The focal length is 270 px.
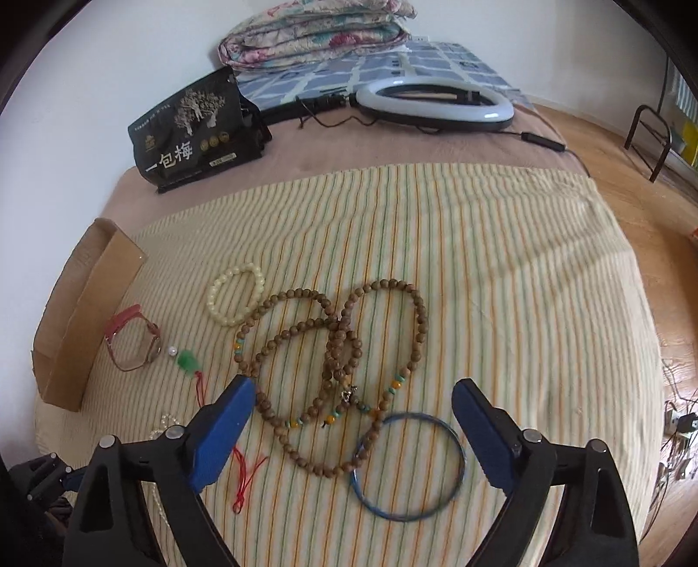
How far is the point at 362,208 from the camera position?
0.234m

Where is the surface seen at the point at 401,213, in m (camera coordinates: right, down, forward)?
(0.044, -0.077, 0.220)

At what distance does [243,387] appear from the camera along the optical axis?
9.8cm

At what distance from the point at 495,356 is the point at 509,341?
1.5 cm

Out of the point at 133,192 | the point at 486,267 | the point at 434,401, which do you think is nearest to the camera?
the point at 434,401

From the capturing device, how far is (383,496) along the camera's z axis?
131mm

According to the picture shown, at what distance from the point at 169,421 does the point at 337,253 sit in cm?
20.6

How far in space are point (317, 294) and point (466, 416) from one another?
0.135m

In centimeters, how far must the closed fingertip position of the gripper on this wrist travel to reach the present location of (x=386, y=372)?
4.4

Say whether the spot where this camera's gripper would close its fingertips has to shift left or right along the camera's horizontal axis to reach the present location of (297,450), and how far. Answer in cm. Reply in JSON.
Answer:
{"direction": "left", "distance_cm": 3.5}

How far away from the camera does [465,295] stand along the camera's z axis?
177 mm

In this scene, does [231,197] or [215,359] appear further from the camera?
[231,197]

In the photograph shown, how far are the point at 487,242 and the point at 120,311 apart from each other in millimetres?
411

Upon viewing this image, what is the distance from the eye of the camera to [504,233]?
19.6 cm

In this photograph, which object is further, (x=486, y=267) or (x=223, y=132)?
(x=223, y=132)

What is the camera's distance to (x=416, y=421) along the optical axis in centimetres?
15.0

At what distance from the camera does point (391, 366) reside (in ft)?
0.550

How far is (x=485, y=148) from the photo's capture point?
259mm

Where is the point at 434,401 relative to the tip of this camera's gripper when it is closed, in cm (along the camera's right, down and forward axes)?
(5.1, 2.4, 2.3)

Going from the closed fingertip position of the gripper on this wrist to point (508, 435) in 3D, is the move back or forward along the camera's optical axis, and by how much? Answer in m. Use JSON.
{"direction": "back", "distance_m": 0.063}

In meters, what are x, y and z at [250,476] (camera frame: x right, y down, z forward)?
(-0.068, 0.119, 0.147)

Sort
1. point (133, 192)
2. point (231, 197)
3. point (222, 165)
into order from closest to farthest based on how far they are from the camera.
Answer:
point (231, 197) < point (222, 165) < point (133, 192)

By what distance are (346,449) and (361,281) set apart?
11.8 centimetres

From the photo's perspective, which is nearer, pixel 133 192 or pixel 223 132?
pixel 223 132

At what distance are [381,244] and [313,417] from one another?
0.138 metres

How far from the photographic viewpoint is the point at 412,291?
0.609 ft

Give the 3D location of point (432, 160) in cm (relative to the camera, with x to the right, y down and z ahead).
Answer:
(9.1, -15.9, 25.9)
